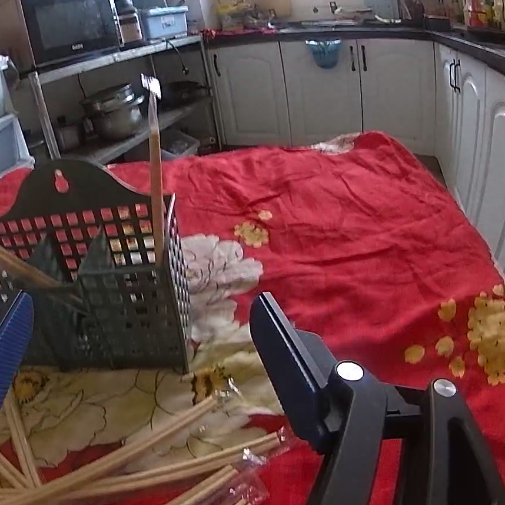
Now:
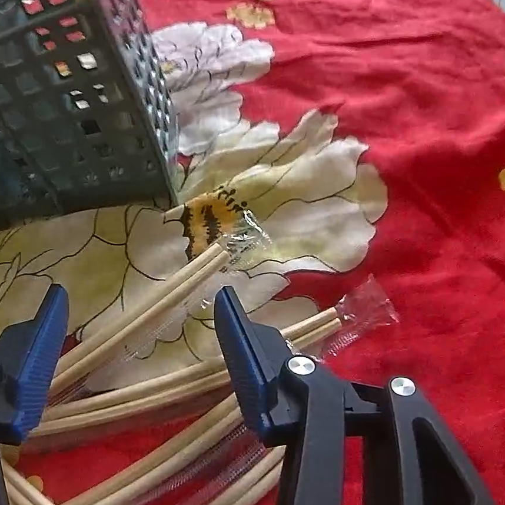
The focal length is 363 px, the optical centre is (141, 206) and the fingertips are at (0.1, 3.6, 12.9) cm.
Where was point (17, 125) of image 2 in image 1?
[102, 316]
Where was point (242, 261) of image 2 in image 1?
[224, 407]
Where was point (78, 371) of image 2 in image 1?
[122, 461]
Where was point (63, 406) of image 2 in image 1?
[109, 479]
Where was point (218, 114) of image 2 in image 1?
[219, 315]
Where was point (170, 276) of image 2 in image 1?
[182, 413]
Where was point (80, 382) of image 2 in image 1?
[122, 467]
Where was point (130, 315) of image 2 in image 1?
[156, 432]
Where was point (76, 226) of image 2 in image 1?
[124, 379]
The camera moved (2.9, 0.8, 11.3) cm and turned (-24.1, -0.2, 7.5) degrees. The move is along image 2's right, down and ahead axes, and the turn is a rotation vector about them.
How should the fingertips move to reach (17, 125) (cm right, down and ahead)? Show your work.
In image 1: (102, 316)
Lens distortion: small
Without the rotation = (102, 316) rotated by (24.1, 0.2, -7.5) degrees = (109, 164)
Shift in x = 109 - 17 = 92 px
Pixels from centre = 109 - 141 = -32 px
Depth = (focal length * move right - pixels from centre * move ahead) / shift = (363 * 2.9 - (-32) * 11.3) / 92 = (1052.7 - (-361.6)) / 92 = 1414.3 / 92 = 15.4 cm
Right of the camera ≈ -5.5 cm
Down from the camera ≈ -3.6 cm
From the fingertips = (right, down, depth) - fingertips = (-5.5, -3.6, 15.4) - (0.1, 3.6, 12.9) = (-5.6, -7.2, 2.5) cm
Would the fingertips close on that exact spot? no
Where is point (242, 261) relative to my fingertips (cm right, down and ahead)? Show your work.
In image 1: (224, 407)
Lens distortion: too large to triangulate
Depth by eye ≈ 14.2 cm
Right of the camera ≈ 4.1 cm
Down from the camera ≈ 2.2 cm
From the fingertips = (right, down, depth) - fingertips = (4.1, 2.2, 14.2) - (0.1, 3.6, 12.9) = (4.0, -1.4, 1.3) cm
Would the fingertips close on that exact spot? no
